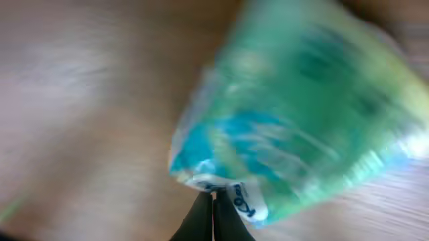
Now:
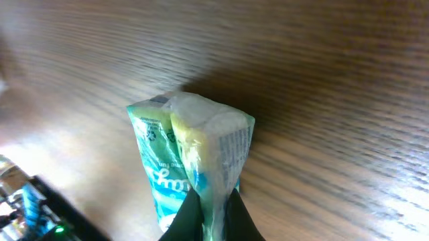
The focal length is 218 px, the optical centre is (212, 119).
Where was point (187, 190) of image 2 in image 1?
moved
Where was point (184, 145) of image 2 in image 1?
moved
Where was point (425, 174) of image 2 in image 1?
out of view
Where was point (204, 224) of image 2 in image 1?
moved
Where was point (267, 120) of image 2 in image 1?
moved
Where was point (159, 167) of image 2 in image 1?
moved
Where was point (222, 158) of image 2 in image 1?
moved
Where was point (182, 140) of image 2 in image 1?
moved
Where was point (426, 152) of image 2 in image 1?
out of view
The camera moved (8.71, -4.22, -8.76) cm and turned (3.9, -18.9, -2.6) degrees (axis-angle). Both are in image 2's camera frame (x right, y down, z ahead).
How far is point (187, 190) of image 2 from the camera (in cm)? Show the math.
Same point in image 1: it moved, so can't triangulate
Depth: about 9.3 cm
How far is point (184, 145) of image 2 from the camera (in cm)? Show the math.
Same point in image 1: it moved, so can't triangulate
Depth: about 7.4 cm
